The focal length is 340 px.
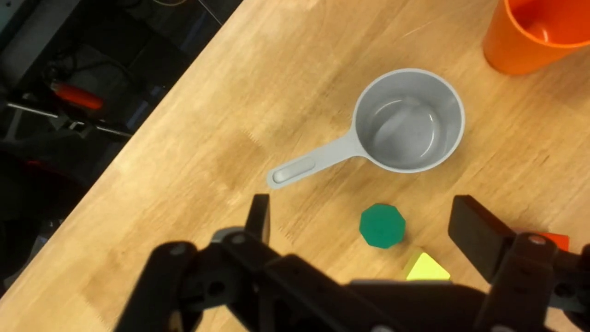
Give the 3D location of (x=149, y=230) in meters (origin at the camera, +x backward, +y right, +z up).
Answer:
(-0.380, -0.165, -0.071)

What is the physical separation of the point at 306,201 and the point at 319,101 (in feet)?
0.34

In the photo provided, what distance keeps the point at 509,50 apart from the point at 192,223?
0.34 meters

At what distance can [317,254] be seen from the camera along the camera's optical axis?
0.34 metres

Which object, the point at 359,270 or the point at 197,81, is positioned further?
the point at 197,81

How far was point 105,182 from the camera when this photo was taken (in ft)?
1.30

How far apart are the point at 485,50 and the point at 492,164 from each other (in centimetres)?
10.5

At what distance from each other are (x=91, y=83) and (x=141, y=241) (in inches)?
45.23

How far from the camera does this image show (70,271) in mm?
399

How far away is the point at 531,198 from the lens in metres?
0.30

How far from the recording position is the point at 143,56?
1.884 feet

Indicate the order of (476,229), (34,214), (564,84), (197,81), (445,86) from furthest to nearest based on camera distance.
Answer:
(34,214) → (197,81) → (564,84) → (445,86) → (476,229)

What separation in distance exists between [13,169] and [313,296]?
106.3cm

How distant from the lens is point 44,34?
36.5 cm

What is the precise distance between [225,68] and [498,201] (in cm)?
30.6

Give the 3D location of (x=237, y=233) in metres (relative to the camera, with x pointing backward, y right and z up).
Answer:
(-0.117, -0.020, -0.023)

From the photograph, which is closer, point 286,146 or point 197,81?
point 286,146

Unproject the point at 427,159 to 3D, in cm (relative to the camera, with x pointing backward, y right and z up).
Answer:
(-30.7, 11.9, 0.8)

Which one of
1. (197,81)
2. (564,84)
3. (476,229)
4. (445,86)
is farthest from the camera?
(197,81)

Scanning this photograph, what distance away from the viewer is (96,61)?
128.1cm

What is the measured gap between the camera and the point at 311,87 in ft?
1.16

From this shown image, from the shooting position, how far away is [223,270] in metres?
0.11

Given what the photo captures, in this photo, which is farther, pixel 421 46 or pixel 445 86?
pixel 421 46
